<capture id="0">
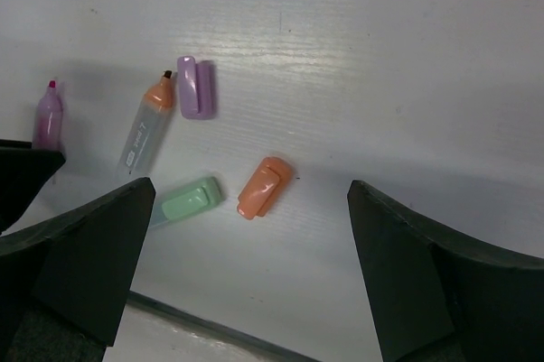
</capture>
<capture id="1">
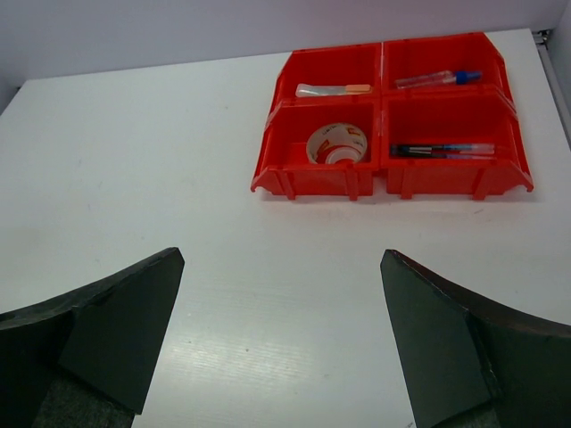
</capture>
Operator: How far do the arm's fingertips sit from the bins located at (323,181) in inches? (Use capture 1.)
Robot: 12.7 inches.
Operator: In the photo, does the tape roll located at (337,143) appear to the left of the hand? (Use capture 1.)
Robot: No.
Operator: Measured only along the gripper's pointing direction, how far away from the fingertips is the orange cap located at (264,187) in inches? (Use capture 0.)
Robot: I'd say 2.1 inches.
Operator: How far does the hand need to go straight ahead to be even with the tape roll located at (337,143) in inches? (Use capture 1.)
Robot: Approximately 13.0 inches.
